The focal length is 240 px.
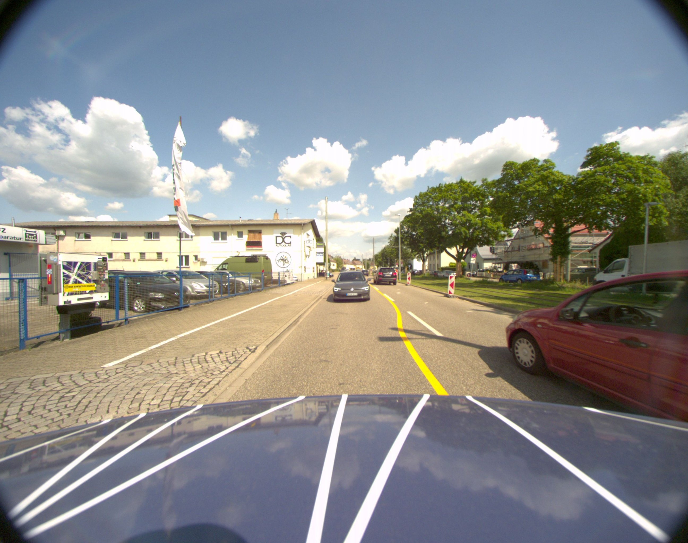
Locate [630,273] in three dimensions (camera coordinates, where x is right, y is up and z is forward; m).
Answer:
(15.59, 0.04, 13.20)

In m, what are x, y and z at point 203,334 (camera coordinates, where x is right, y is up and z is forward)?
(-3.56, -1.52, 6.05)

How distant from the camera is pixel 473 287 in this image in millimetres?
20993

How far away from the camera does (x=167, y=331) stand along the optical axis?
20.6ft

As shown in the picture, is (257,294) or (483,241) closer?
(257,294)

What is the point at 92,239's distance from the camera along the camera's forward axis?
101 feet

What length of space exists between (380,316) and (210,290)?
345 inches

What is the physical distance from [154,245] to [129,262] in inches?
151

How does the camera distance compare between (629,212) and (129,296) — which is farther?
(629,212)

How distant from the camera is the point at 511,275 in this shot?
2341 cm

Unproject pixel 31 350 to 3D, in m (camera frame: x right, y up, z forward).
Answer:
(-6.54, -1.60, 5.03)

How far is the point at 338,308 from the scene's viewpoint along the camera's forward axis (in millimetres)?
10233

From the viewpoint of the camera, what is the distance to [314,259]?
1514 inches

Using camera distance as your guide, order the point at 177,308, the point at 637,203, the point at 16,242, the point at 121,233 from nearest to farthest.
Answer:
the point at 177,308
the point at 16,242
the point at 637,203
the point at 121,233

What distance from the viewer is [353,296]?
10.9 m

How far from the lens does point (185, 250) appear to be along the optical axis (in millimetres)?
30611

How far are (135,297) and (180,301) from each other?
1.74 meters

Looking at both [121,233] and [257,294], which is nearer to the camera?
[257,294]

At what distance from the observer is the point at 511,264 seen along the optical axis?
125 feet

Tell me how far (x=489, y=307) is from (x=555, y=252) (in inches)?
527

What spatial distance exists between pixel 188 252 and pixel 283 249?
12188mm

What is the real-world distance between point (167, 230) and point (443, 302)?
111 ft

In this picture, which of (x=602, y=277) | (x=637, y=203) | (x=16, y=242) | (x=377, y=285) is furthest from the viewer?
(x=377, y=285)
